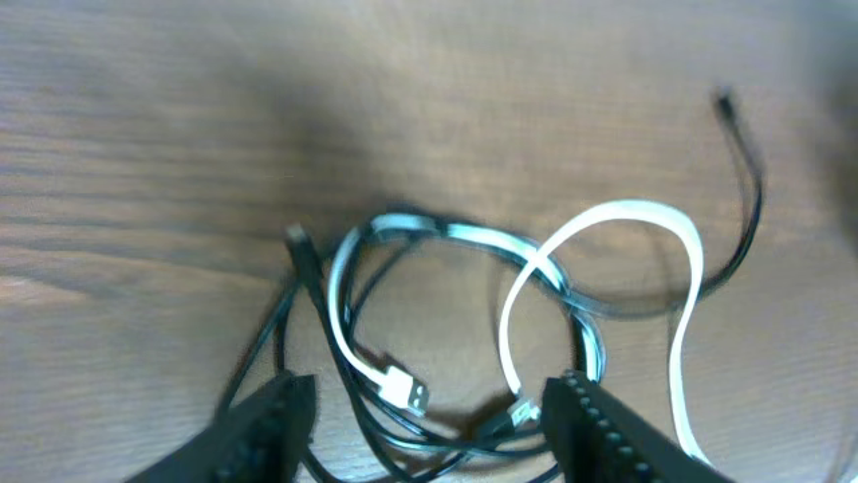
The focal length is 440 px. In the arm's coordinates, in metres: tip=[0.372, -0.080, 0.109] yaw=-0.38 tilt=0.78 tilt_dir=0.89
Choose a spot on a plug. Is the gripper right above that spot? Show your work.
Plug: pixel (404, 391)
Going straight down, the gripper lands at: (357, 379)
Error right in the picture ≈ 0.022 m
Error up in the picture ≈ -0.005 m
Picture right, in the arm's axes = (cos(yaw), sin(yaw)) = (cos(-0.38), sin(-0.38)) = (0.929, -0.371)
Picture up, in the arm's axes = (-sin(yaw), cos(yaw)) = (0.371, 0.929)
Move = error right × picture right + error up × picture up = 0.022 × (0.929, -0.371) + (-0.005) × (0.371, 0.929) = (0.019, -0.013) m
Target = tip + move = (0.372, -0.080) + (0.019, -0.013) = (0.391, -0.093) m
Length of the move = √(0.019² + (-0.013)²) = 0.023 m
Lined up (within 0.02 m)? 0.023 ≥ 0.02, so no
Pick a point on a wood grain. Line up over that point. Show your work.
Wood grain: pixel (212, 121)
Going straight down, the gripper lands at: (357, 379)
Error right in the picture ≈ -0.081 m
Error up in the picture ≈ 0.124 m
Picture right, in the arm's axes = (cos(yaw), sin(yaw)) = (cos(-0.38), sin(-0.38)) = (0.929, -0.371)
Picture up, in the arm's axes = (-sin(yaw), cos(yaw)) = (0.371, 0.929)
Move = error right × picture right + error up × picture up = -0.081 × (0.929, -0.371) + 0.124 × (0.371, 0.929) = (-0.029, 0.145) m
Target = tip + move = (0.372, -0.080) + (-0.029, 0.145) = (0.343, 0.065) m
Length of the move = √((-0.029)² + 0.145²) = 0.148 m
Lined up before the move (within 0.02 m)? 0.148 ≥ 0.02, so no
